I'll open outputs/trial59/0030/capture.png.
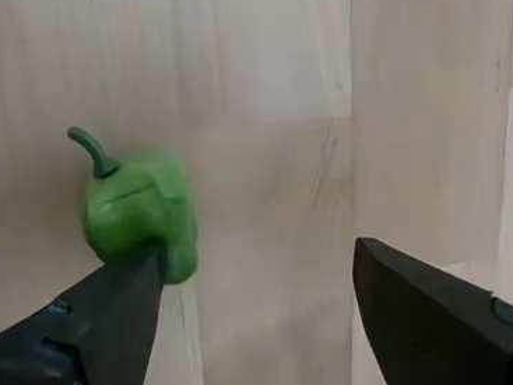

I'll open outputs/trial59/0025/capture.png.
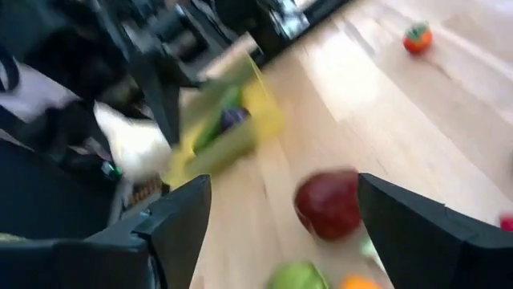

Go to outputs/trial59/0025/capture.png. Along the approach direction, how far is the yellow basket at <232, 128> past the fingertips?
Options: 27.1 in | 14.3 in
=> 14.3 in
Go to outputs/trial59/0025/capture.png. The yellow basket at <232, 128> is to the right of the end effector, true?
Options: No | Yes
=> No
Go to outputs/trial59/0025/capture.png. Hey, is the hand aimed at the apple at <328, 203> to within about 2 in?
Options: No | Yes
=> No
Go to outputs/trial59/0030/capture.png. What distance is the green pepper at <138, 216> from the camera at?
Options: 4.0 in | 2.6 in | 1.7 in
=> 4.0 in
